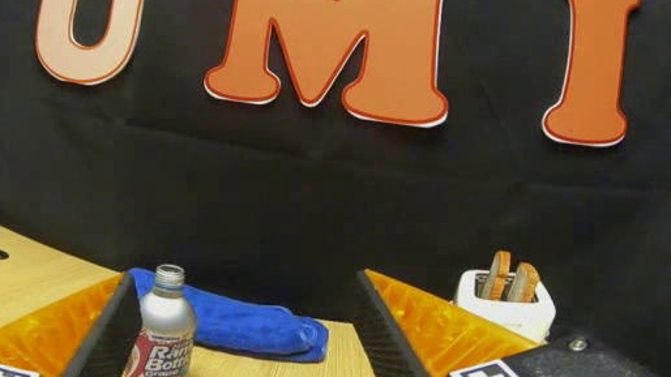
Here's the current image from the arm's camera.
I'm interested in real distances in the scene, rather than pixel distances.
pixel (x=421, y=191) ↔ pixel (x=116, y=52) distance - 54 centimetres
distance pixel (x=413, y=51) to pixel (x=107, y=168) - 53 centimetres
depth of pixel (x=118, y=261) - 66 centimetres
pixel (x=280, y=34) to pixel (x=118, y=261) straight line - 52 centimetres
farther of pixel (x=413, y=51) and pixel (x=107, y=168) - Pixel (x=107, y=168)
